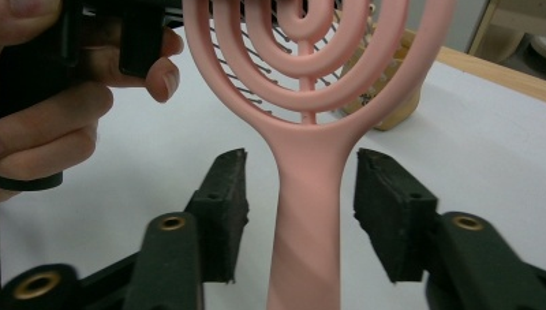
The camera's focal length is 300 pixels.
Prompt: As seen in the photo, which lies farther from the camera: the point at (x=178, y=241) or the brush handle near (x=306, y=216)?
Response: The brush handle near (x=306, y=216).

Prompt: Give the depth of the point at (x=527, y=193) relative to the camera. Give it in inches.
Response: 9 inches.

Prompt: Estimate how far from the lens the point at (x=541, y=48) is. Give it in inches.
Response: 58 inches.

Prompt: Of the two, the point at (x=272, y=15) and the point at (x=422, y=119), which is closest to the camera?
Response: The point at (x=272, y=15).

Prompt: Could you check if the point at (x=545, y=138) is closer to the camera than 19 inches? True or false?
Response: True.

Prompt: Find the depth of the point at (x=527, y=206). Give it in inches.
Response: 9 inches.

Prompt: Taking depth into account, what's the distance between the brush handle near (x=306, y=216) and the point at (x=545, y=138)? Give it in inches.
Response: 12 inches.

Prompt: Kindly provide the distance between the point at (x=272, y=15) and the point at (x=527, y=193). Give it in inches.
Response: 10 inches.

